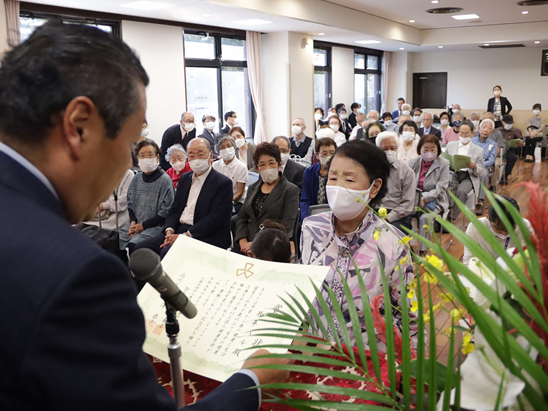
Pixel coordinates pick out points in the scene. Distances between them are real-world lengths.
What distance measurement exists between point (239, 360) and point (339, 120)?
9401 mm

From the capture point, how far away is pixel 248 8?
7729 millimetres

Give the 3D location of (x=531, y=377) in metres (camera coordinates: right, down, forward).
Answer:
(0.27, 0.18, 0.49)

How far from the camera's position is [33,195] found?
2.16 ft

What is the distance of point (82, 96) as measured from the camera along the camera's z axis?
0.67m

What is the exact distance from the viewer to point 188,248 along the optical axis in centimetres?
130

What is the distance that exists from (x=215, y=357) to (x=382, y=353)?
0.51 metres

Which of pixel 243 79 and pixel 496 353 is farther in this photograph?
pixel 243 79

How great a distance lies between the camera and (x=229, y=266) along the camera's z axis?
1239 millimetres

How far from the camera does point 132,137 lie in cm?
78

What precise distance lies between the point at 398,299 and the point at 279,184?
7.92 feet

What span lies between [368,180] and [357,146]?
0.17 m

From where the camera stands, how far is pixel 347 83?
46.8 feet

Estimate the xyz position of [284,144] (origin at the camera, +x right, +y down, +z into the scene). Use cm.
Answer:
(12, -69, 553)

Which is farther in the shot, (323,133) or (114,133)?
(323,133)

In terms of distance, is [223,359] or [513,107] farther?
[513,107]

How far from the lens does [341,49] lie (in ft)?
45.3

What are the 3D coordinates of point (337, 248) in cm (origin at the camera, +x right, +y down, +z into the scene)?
(27, 18, 204)

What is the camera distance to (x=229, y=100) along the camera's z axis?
35.0ft

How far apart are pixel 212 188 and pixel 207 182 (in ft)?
0.27

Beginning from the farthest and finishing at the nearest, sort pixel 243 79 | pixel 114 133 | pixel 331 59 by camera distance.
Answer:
1. pixel 331 59
2. pixel 243 79
3. pixel 114 133

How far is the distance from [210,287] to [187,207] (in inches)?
122

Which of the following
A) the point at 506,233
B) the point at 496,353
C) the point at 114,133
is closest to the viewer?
the point at 496,353
